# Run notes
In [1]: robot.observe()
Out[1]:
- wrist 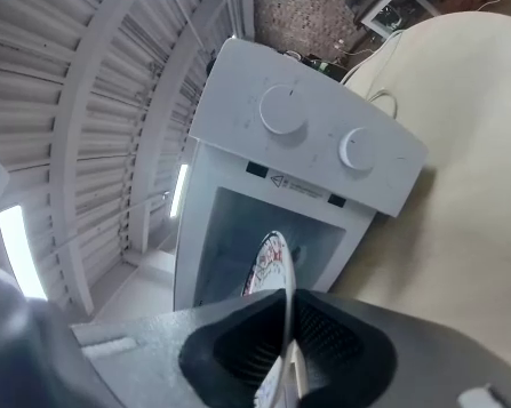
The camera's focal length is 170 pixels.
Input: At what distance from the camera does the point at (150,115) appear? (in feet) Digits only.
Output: 7.9
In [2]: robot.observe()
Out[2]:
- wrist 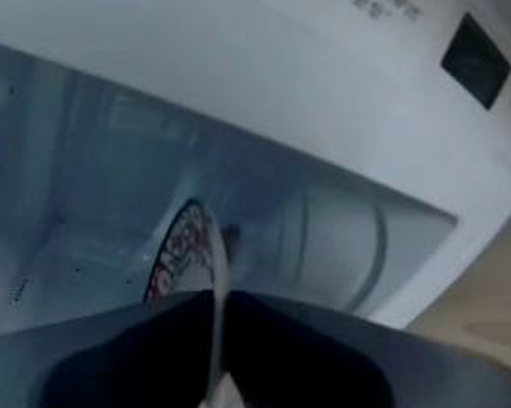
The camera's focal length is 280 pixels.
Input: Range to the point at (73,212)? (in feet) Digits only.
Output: 1.1
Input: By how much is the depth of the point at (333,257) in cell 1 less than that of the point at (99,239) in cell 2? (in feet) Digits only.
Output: 0.4
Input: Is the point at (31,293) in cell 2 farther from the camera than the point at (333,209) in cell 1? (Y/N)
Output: Y
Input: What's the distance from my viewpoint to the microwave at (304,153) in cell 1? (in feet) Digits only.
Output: 0.5
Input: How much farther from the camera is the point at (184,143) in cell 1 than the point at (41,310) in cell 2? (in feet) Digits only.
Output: 12.9
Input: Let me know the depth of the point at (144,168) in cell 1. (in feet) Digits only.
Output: 8.7
